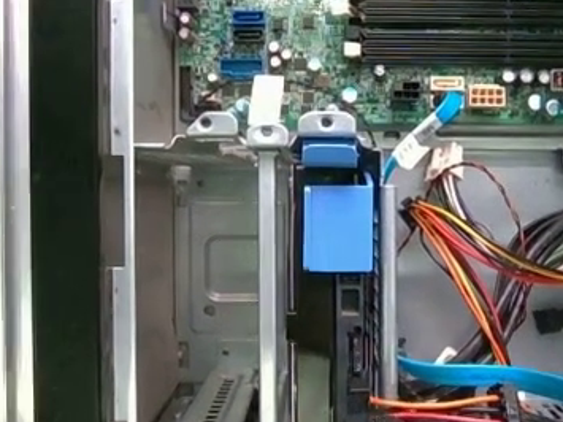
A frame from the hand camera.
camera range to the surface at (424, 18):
12.3 in
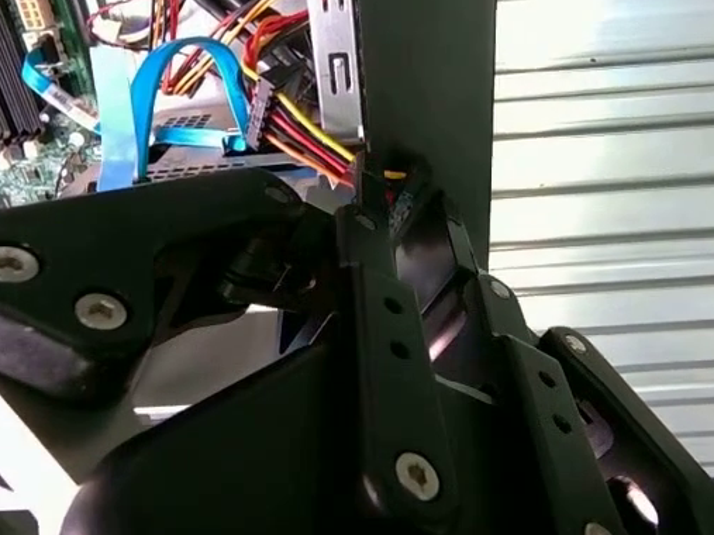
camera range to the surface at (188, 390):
9.8 in
